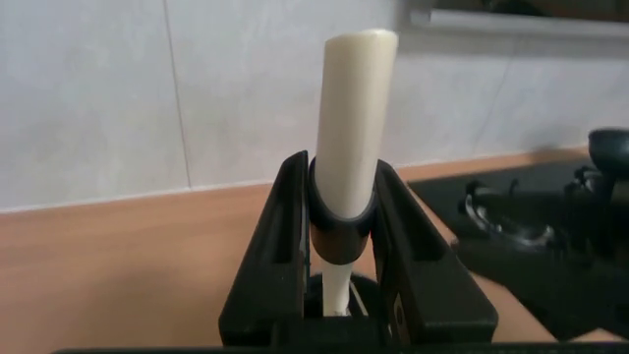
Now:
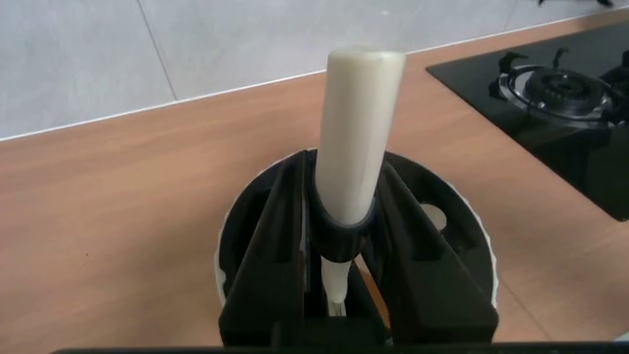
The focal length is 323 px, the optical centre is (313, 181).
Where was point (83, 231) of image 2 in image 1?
[95, 308]
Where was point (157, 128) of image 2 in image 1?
[171, 212]
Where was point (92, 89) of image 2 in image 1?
[119, 172]
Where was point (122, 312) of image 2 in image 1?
out of view
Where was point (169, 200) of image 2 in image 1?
[177, 283]
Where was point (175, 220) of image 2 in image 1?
[181, 304]
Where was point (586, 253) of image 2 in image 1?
out of view
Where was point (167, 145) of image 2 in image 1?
[179, 229]
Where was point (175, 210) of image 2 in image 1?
[182, 295]
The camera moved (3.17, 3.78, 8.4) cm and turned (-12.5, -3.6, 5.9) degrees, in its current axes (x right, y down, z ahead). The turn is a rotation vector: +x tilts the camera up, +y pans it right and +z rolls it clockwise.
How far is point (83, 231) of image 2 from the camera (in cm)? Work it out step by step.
Match in image 1: (95, 308)
Lens distortion: small
Without the rotation = (95, 308) rotated by (12.5, 3.6, -5.9) degrees = (145, 247)
Parallax in x = 145 - 83 = 62 px
Pixels from centre = 145 - 313 = -168 px
Depth = (focal length × move right - pixels from centre × move ahead) / parallax = (323 × 3.17 - (-168) × 8.4) / 62 = (1023.91 - (-1411.2)) / 62 = 2435.11 / 62 = 39.3 cm
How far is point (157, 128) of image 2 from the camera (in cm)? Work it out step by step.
Match in image 1: (171, 212)
Lens distortion: small
Without the rotation = (171, 212) rotated by (12.5, 3.6, -5.9) degrees = (195, 155)
Parallax in x = 195 - 157 = 38 px
Pixels from centre = 195 - 313 = -118 px
Depth = (focal length × move right - pixels from centre × move ahead) / parallax = (323 × 3.17 - (-118) × 8.4) / 38 = (1023.91 - (-991.2)) / 38 = 2015.11 / 38 = 53.0 cm
